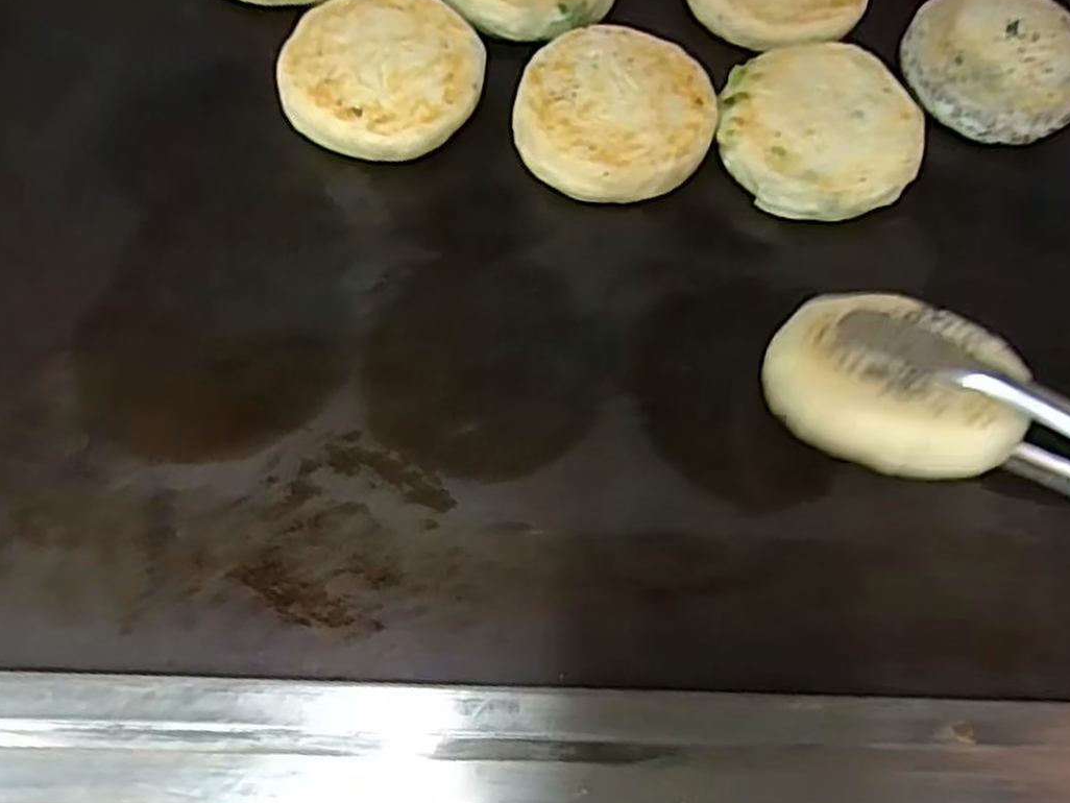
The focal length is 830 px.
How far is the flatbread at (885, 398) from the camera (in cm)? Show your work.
Opposite edges: (768, 343), (1027, 432)
Physical size ≈ 13.5 cm
Size in pixels = √((1027 − 768)² + (432 − 343)²) = 274 px
Distance from the camera = focal length × physical size / size in pixels = 830 × 13.5 / 274 = 40.9 cm
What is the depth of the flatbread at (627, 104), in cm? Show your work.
Opposite edges: (512, 114), (717, 114)
Physical size ≈ 12.4 cm
Size in pixels = 717 − 512 = 205 px
Distance from the camera = focal length × physical size / size in pixels = 830 × 12.4 / 205 = 50.2 cm
